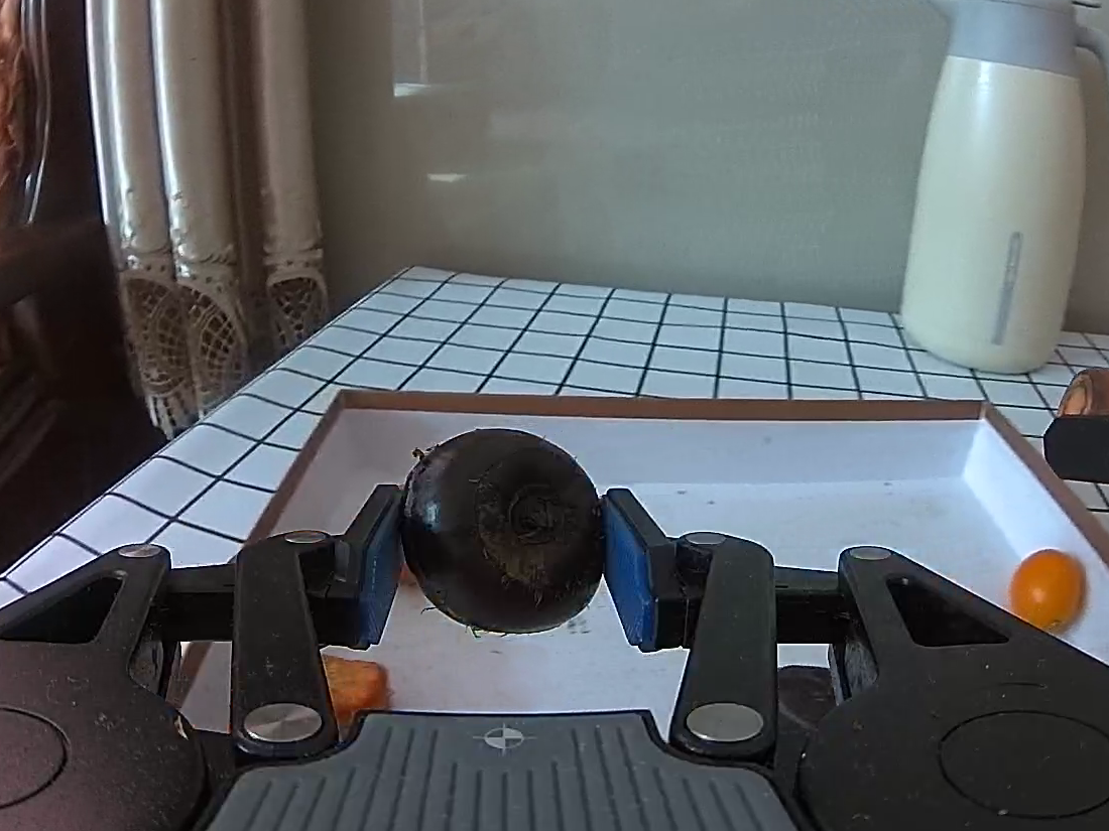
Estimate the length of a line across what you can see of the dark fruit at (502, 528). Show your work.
Physical size ≈ 3.8 cm
Edge pixels: (502, 429), (502, 632)
Apparent size = 632 − 429 = 203 px
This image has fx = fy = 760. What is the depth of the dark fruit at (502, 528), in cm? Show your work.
Depth = focal length × physical size ÷ apparent size = 760 × 3.8 ÷ 203 = 14.2 cm
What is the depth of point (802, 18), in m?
0.536
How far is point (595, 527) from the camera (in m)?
0.134
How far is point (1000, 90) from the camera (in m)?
0.401
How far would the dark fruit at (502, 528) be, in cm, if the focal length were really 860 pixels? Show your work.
Depth = focal length × physical size ÷ apparent size = 860 × 3.8 ÷ 203 = 16.1 cm
